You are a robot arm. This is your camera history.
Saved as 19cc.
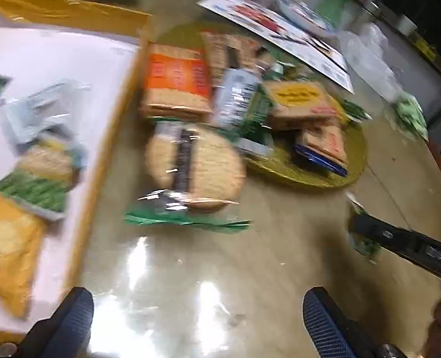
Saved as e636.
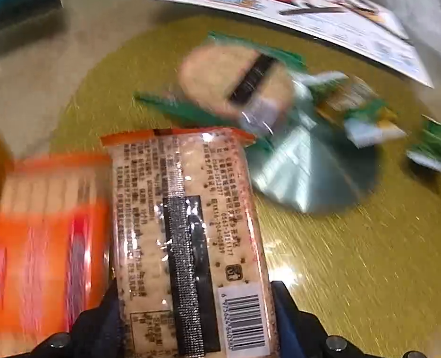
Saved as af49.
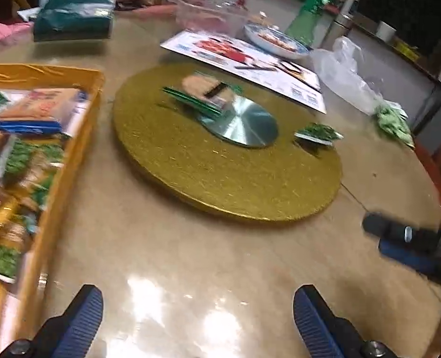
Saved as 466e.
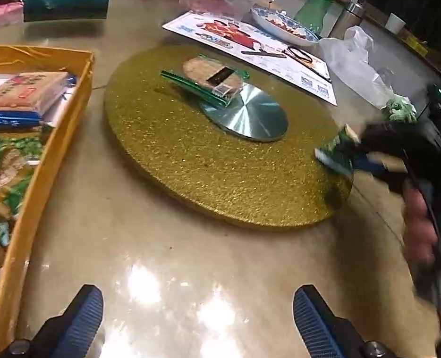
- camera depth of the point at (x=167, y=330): 7 in.
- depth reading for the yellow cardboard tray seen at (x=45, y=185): 6 in.
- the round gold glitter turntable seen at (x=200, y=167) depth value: 10 in.
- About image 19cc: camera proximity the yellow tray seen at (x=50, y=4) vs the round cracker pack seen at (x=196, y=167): The round cracker pack.
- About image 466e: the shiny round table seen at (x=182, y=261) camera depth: 9 in.
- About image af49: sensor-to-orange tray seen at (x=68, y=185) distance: 8 in.
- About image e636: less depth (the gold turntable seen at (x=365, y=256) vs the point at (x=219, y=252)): The point at (x=219, y=252).
